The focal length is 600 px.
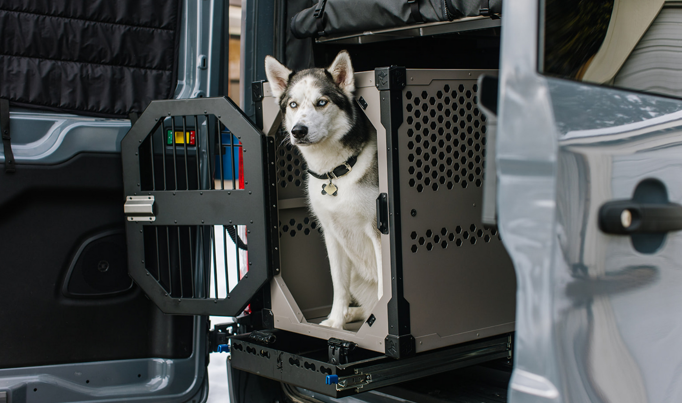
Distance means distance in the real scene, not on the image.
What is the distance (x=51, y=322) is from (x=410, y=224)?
60.2 inches

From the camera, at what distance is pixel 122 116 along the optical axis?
259 cm

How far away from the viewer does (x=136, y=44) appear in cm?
262

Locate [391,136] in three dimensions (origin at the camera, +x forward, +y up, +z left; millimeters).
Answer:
(2124, 232, -180)

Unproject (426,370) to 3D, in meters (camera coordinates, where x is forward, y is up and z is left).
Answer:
(2.26, -0.64, -0.32)

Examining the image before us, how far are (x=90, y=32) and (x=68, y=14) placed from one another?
0.34 ft

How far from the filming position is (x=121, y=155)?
254 cm

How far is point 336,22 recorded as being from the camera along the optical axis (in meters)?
2.56

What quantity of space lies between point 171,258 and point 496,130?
1838mm

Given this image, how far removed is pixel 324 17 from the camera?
2594 mm

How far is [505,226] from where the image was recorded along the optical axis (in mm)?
1191

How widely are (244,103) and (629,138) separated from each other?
1972mm

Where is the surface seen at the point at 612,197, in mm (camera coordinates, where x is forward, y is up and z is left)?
(1165, 7, -529)

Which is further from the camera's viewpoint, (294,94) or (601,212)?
(294,94)

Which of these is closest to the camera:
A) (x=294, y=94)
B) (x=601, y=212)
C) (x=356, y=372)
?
(x=601, y=212)

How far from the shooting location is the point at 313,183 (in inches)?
104

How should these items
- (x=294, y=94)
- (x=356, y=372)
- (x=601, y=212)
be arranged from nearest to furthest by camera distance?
(x=601, y=212)
(x=356, y=372)
(x=294, y=94)

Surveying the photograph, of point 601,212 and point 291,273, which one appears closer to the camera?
point 601,212

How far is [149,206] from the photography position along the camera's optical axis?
250 centimetres

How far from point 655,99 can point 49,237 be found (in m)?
2.24

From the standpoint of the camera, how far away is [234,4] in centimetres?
416

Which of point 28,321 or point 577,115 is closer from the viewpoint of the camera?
point 577,115

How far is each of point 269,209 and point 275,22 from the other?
0.95m
